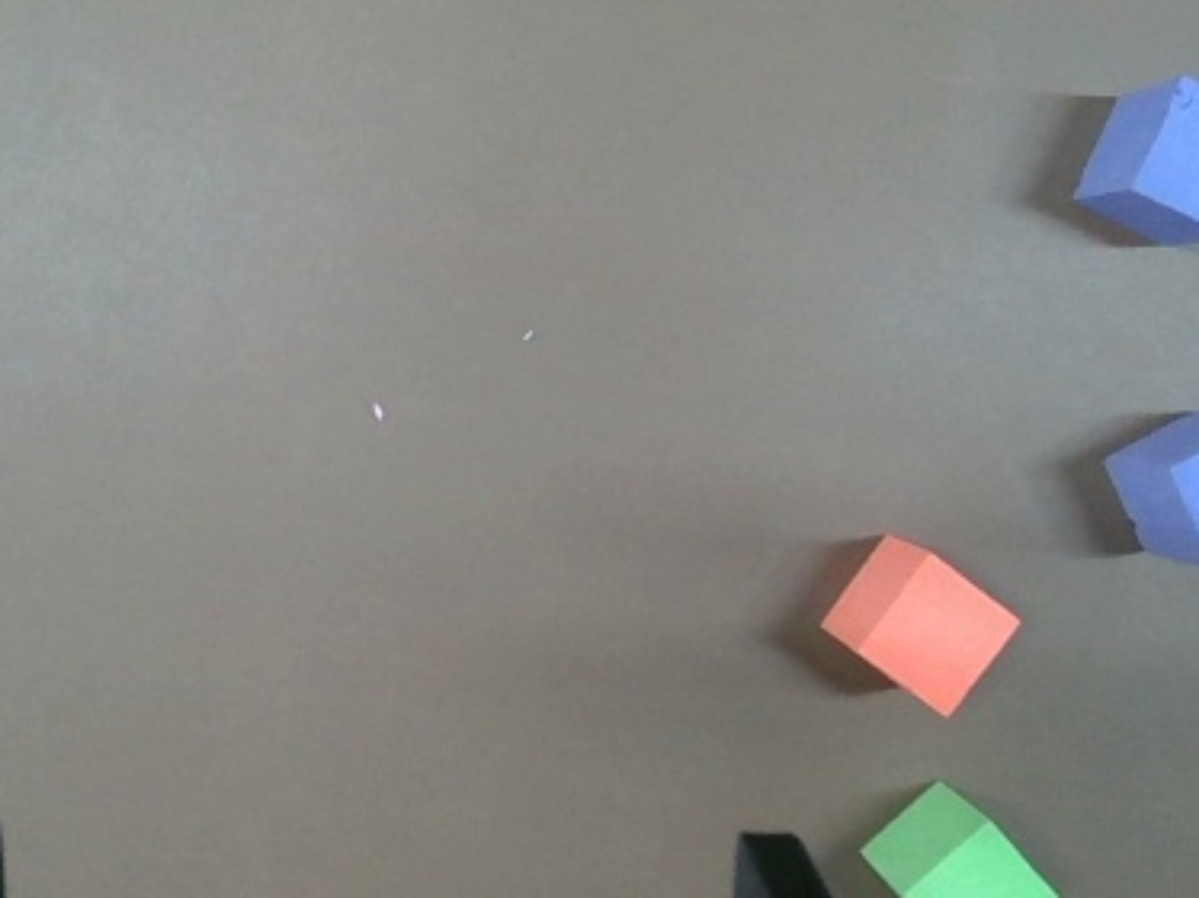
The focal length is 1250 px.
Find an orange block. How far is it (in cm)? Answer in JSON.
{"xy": [921, 626], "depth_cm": 62.4}
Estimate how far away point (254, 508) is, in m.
0.67
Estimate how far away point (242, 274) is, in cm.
66.2
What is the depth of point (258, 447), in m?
0.67
